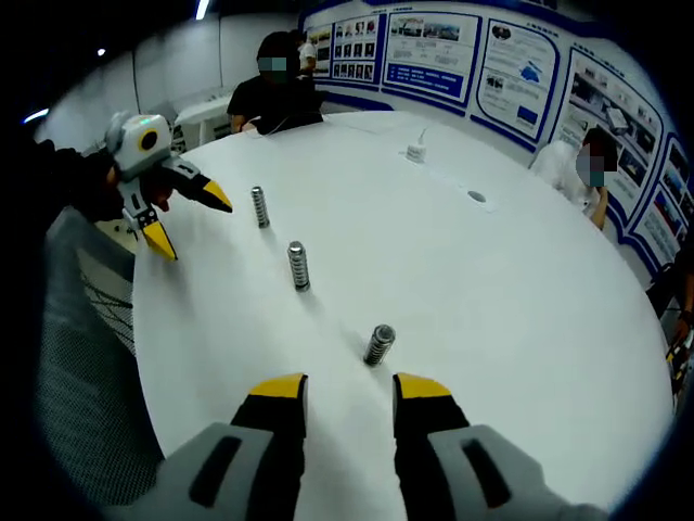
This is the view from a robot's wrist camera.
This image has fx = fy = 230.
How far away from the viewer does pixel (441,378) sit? 17.5 centimeters
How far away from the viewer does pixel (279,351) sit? 18.4 centimeters
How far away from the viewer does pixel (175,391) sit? 14.0 centimeters
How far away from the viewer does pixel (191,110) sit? 151.5 centimeters
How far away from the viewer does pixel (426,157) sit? 49.8 centimeters
